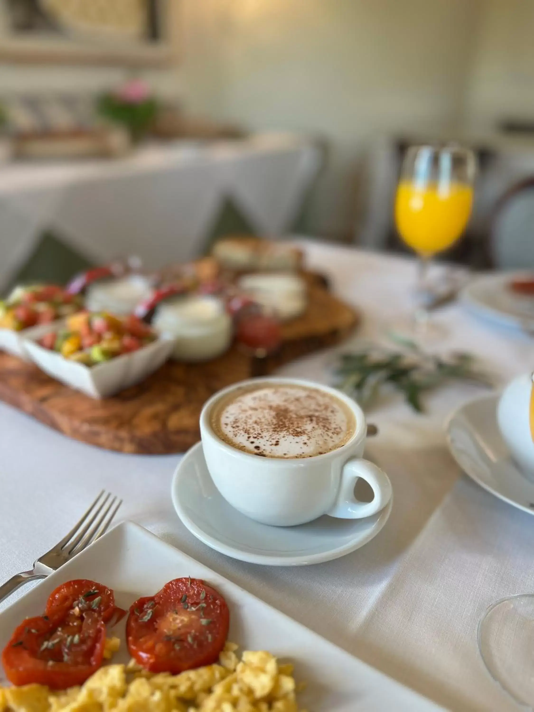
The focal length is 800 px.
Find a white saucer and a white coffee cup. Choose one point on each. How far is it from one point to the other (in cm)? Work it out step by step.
White saucer: at (257, 535), depth ~ 51.1 cm
White coffee cup: at (294, 475), depth ~ 48.6 cm
Difference across the image ~ 4.7 cm
Depth difference = 51.1 - 48.6 = 2.5 cm
Straight-line distance = sqrt(difference across the image**2 + depth difference**2) = sqrt(4.7**2 + 2.5**2) = 5.3 cm
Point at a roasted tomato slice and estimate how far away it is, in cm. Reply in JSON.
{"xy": [178, 626], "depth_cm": 44.6}
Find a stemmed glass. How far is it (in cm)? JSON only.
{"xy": [432, 208], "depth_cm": 86.1}
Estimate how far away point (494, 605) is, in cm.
47.7
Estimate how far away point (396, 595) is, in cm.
49.0
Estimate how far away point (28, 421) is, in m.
0.66
